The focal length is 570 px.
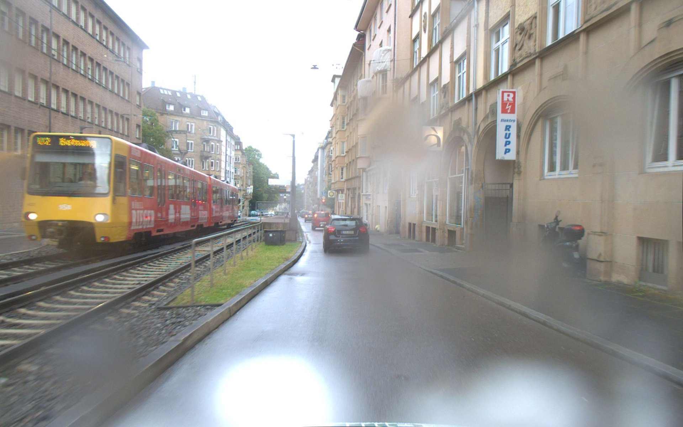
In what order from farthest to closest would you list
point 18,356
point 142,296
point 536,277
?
point 536,277 → point 142,296 → point 18,356

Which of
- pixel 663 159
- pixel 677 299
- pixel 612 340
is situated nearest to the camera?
pixel 612 340

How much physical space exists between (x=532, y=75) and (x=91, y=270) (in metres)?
12.4

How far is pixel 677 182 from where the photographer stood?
385 inches

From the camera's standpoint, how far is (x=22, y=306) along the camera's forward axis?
29.1 ft

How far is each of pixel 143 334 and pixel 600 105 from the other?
9.92 metres

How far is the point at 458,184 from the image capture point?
25.2 meters

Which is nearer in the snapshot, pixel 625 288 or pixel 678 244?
pixel 678 244

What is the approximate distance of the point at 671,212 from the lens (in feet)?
32.5

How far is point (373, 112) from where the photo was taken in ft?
163

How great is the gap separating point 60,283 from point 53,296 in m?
2.12

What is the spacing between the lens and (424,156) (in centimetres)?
2866

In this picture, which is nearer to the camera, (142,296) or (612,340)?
(612,340)

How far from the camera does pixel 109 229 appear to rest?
55.1 feet

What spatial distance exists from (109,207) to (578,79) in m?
13.1

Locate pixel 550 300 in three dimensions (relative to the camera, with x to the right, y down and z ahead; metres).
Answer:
(3.50, 1.48, 9.88)

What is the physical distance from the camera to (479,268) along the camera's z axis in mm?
14886

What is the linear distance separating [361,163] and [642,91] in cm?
4061

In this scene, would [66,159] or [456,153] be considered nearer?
[66,159]

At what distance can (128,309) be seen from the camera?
30.2 ft

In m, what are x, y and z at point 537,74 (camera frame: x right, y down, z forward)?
(5.10, -3.46, 15.37)

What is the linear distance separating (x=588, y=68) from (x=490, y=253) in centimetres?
770

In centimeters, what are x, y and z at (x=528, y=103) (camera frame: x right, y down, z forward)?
(510, -284, 1612)
